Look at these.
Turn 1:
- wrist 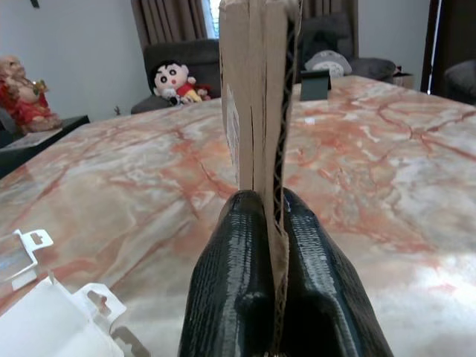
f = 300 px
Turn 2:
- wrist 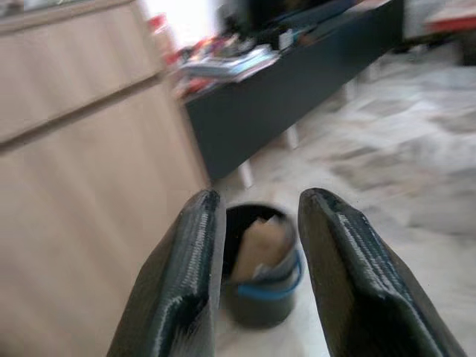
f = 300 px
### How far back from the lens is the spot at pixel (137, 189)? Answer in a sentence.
The estimated depth of the spot at pixel (137, 189) from the camera is 733 mm.

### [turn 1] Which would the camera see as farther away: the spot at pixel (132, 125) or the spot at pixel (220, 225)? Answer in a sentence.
Given the spot at pixel (132, 125) and the spot at pixel (220, 225), the farther one from the lens is the spot at pixel (132, 125).

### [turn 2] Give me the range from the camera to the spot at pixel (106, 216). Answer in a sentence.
The spot at pixel (106, 216) has a depth from the camera of 688 mm.

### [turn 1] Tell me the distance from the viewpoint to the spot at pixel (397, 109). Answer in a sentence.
The photo places the spot at pixel (397, 109) at a depth of 561 mm.

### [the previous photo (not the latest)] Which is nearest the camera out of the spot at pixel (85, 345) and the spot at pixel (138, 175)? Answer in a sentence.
In the depth comparison of the spot at pixel (85, 345) and the spot at pixel (138, 175), the closer one is the spot at pixel (85, 345).

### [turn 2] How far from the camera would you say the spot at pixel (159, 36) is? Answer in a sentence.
The spot at pixel (159, 36) lies at roughly 934 mm from the camera.

